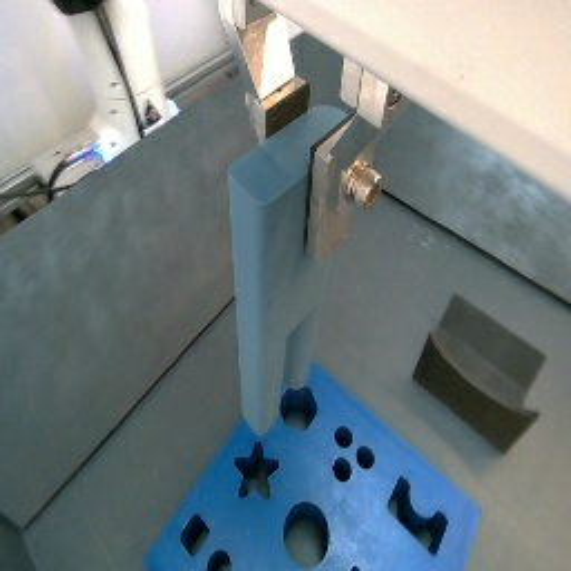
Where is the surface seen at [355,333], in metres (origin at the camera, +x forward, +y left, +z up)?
(0.495, -0.109, -0.048)

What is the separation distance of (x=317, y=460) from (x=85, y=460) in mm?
277

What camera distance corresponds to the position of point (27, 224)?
1.264ft

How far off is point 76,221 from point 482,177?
0.594 metres

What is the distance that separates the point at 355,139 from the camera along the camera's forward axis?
11.0 cm

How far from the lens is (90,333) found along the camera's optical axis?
0.417 metres

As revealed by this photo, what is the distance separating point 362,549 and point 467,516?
10.5 centimetres

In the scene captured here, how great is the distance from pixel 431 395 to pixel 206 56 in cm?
91.8

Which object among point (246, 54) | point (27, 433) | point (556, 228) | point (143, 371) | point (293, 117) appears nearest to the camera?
point (246, 54)

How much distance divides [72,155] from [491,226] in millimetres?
855

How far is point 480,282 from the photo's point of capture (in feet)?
1.758

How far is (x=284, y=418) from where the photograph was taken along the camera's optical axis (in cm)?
42.9

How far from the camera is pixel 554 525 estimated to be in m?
0.368

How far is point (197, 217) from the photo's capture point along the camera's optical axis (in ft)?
1.626

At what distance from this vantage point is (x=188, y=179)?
0.489 m

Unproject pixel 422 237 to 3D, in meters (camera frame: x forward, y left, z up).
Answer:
(0.587, -0.242, 0.064)

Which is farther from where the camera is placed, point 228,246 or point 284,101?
point 228,246

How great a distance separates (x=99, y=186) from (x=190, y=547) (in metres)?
0.328

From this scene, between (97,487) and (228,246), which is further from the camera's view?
(228,246)

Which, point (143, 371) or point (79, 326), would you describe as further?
point (143, 371)

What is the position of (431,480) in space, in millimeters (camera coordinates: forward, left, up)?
(346, -152, -144)

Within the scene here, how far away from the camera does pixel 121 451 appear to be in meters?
0.420

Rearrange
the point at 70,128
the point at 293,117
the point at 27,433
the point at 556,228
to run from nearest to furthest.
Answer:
the point at 293,117, the point at 27,433, the point at 556,228, the point at 70,128
